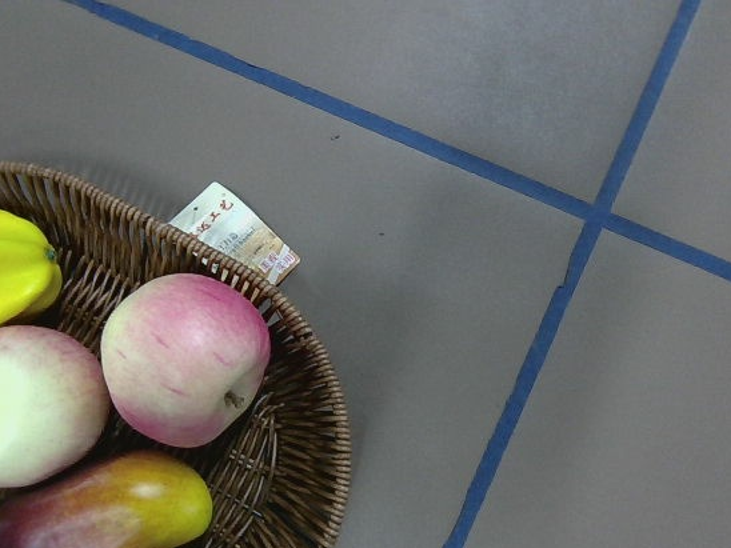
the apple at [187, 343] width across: 8 cm
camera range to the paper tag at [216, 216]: 36 cm
